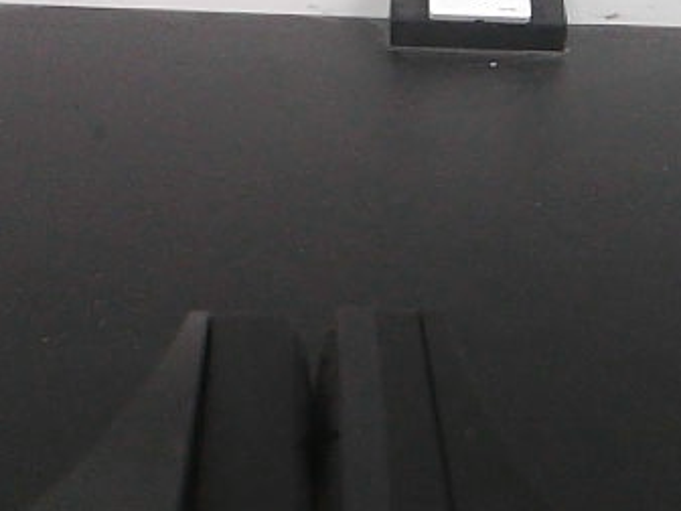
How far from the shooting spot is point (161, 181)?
574 millimetres

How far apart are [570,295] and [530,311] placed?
0.027 m

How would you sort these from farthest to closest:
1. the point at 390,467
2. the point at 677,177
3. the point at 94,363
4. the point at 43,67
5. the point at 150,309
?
the point at 43,67 → the point at 677,177 → the point at 150,309 → the point at 94,363 → the point at 390,467

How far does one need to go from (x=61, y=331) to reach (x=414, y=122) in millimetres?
310

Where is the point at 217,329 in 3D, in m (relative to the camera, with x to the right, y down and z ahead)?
(-0.014, 0.008, 0.113)

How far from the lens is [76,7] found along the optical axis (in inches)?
34.60

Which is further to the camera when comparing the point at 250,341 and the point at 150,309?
the point at 150,309

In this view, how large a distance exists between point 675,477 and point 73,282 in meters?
0.271

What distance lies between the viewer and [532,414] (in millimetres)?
406

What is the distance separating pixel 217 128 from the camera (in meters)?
0.645

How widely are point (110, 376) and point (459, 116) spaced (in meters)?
0.348

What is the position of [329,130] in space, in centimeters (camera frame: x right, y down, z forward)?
(-0.7, -8.1, 64.9)

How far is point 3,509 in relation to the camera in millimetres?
350

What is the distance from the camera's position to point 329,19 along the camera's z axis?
2.872 feet

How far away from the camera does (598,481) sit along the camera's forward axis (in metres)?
0.375

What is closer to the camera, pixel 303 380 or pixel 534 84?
pixel 303 380

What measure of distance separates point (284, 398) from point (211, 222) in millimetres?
438

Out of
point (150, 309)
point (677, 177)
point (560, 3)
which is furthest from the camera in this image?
point (560, 3)

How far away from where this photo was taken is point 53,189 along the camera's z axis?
1.836 ft

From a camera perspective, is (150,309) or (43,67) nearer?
(150,309)

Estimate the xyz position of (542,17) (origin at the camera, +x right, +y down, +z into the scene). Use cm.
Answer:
(16.5, -19.5, 81.1)

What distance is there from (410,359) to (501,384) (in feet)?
1.061

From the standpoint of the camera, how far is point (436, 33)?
0.812 m
